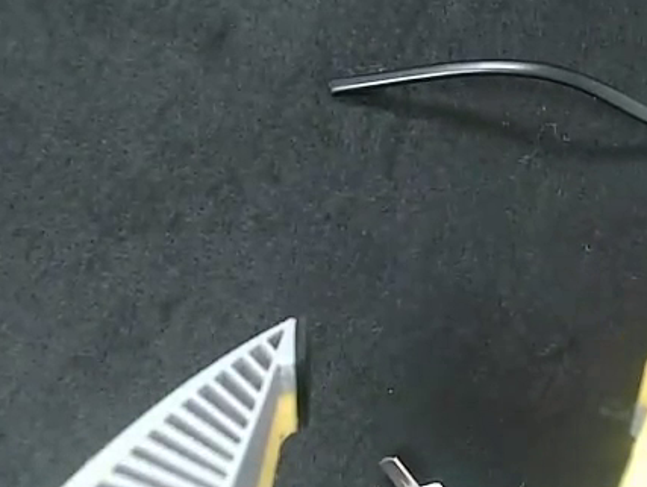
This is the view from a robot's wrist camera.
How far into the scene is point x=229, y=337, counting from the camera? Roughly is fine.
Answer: about 20 centimetres
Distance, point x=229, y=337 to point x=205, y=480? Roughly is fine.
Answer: about 11 centimetres
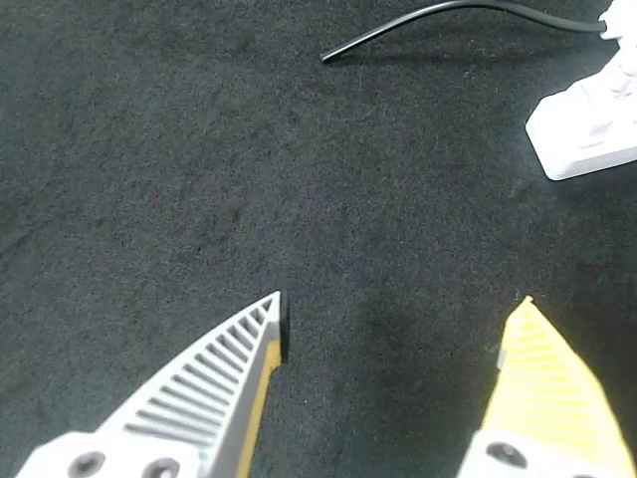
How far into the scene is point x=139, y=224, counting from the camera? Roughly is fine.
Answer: about 19 centimetres
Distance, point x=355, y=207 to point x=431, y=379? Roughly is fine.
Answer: about 7 centimetres
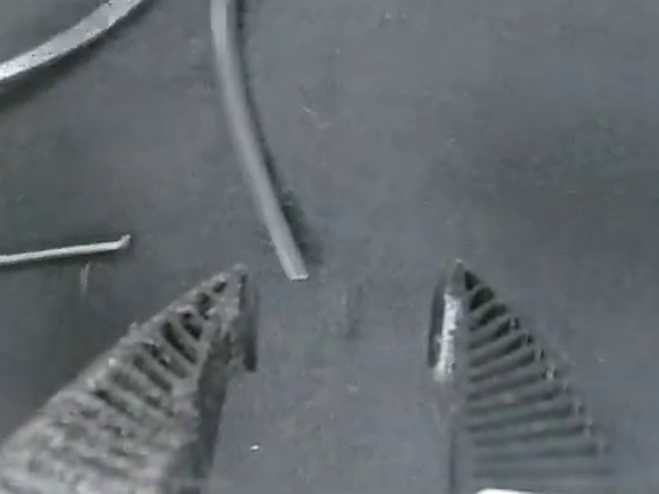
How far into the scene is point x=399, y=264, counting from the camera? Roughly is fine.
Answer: about 19 centimetres
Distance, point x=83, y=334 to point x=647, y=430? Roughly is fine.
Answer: about 15 centimetres
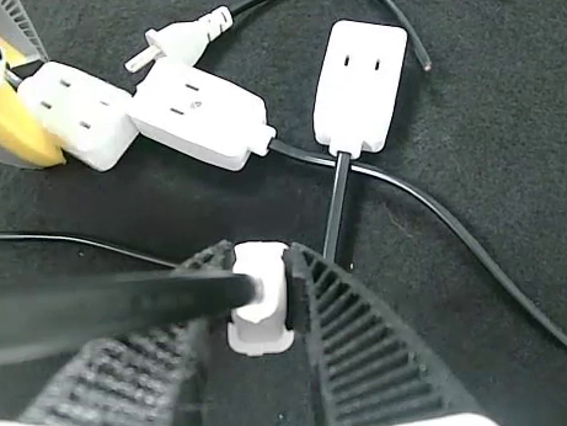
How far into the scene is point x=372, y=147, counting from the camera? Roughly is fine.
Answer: about 21 centimetres
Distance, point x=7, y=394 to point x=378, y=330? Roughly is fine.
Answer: about 16 centimetres
